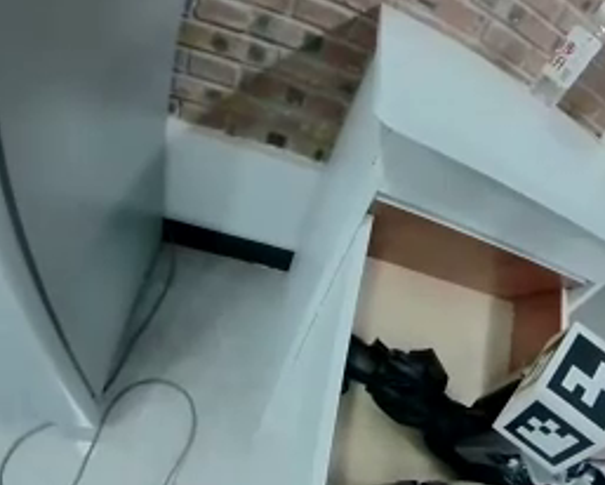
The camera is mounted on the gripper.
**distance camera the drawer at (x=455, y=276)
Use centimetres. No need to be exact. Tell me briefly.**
The drawer at (x=455, y=276) has a depth from the camera of 43 centimetres.

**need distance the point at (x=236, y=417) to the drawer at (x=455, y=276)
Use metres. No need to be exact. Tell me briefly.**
From the point at (x=236, y=417) to the drawer at (x=455, y=276) it is 0.56 metres.

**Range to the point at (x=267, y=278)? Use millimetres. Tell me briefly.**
Measured from the camera, the point at (x=267, y=278) is 1023 millimetres away.

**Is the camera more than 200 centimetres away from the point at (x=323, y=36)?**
No

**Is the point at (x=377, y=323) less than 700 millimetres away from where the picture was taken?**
Yes

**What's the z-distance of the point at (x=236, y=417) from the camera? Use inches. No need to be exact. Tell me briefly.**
From the viewpoint of this photo, the point at (x=236, y=417) is 29 inches away.

